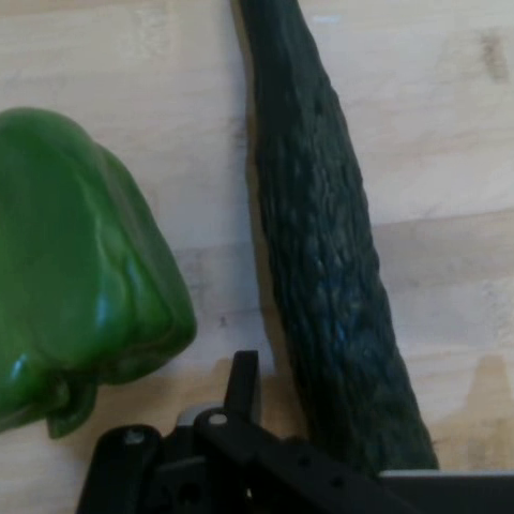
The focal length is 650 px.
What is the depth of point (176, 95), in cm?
23.6
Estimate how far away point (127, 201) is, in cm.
18.4
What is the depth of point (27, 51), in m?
0.235
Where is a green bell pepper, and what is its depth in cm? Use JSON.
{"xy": [63, 300], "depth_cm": 15.7}
